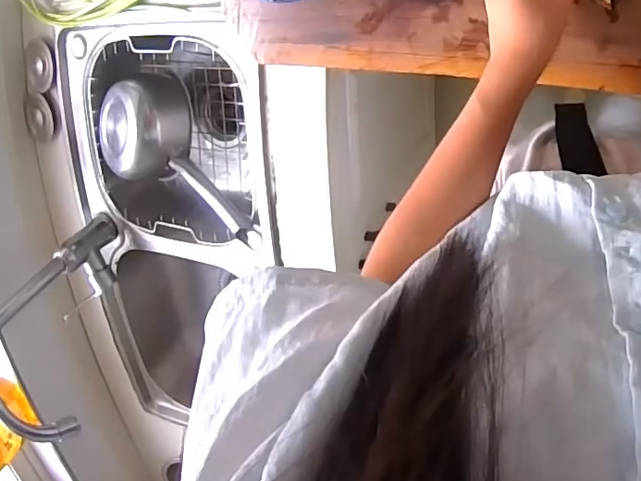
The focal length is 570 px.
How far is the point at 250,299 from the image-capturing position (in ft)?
1.057

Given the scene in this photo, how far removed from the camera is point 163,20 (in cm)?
67.4

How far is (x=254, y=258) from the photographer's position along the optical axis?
770mm

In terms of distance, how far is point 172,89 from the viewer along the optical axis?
795 mm

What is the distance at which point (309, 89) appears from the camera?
635mm

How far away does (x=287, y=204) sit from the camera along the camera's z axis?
72.0 cm

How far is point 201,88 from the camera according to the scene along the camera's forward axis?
825 millimetres
